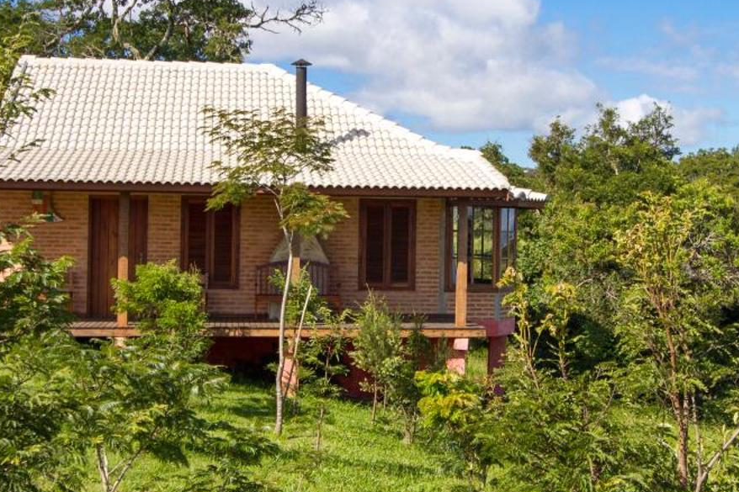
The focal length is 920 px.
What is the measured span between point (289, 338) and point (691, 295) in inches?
449

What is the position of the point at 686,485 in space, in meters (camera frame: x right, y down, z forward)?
(1.71, 1.28, 5.02)

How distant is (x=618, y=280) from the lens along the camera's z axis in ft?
20.8

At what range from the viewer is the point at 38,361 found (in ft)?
18.8

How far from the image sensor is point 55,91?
1896cm

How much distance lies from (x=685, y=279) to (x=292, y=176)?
395 inches

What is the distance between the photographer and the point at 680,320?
16.9 feet

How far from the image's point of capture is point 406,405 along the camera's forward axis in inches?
584

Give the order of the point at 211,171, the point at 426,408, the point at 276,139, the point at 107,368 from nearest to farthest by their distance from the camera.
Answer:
1. the point at 107,368
2. the point at 426,408
3. the point at 276,139
4. the point at 211,171

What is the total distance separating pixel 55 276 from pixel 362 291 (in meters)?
10.2

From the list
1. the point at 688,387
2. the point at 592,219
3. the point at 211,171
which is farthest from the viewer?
the point at 592,219

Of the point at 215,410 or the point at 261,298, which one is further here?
the point at 261,298

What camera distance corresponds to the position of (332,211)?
45.0 ft

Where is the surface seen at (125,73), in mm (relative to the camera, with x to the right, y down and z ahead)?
(-5509, -3921, 20627)

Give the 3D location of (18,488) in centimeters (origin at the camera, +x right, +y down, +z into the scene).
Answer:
(-201, 138, 537)

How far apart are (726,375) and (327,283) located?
1240 cm

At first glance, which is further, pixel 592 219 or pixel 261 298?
pixel 592 219

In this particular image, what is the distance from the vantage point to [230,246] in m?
17.6

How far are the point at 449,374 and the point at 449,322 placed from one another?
7580mm

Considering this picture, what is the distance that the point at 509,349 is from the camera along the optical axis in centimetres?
581

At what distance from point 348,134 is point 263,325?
181 inches

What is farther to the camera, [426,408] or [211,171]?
[211,171]

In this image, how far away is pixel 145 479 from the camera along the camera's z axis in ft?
34.7
